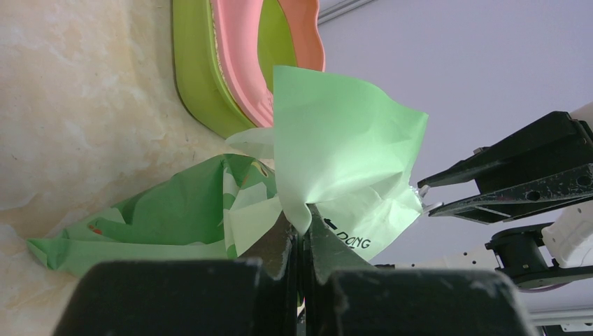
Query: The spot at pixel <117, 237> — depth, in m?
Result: 0.226 m
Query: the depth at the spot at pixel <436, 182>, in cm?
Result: 28.1 cm
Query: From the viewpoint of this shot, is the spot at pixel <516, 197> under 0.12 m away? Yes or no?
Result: No
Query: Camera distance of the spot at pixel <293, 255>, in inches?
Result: 3.2 in
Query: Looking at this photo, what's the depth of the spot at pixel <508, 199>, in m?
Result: 0.250 m
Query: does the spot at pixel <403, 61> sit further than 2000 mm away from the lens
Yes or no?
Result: No
